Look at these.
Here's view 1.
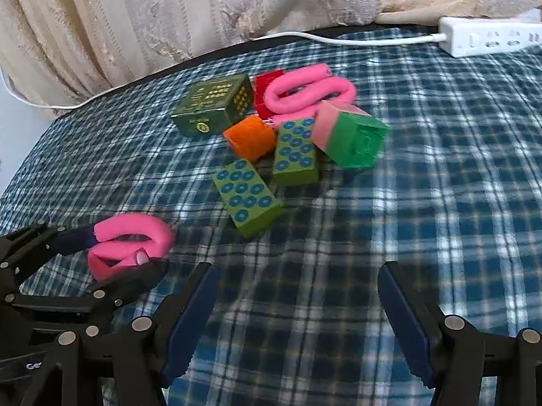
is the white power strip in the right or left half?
right
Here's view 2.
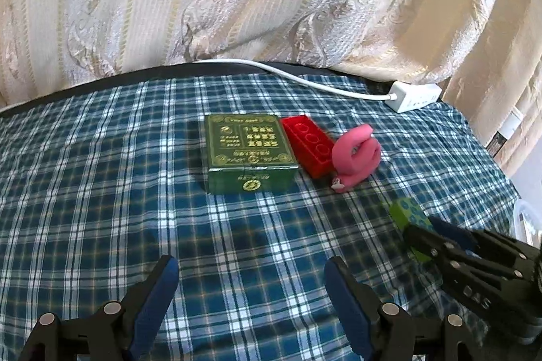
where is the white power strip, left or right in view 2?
right
